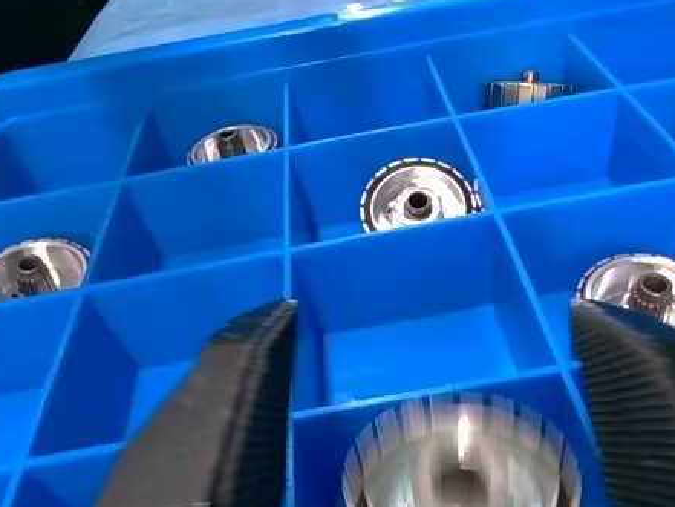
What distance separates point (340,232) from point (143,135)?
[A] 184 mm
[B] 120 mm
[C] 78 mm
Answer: [C] 78 mm
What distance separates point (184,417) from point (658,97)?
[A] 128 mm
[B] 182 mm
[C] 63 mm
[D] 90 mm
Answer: [B] 182 mm
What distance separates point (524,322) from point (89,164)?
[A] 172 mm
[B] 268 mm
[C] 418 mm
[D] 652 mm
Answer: [A] 172 mm
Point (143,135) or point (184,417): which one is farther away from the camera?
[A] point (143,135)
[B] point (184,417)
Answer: [A] point (143,135)
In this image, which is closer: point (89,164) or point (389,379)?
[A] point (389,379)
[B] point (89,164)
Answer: [A] point (389,379)
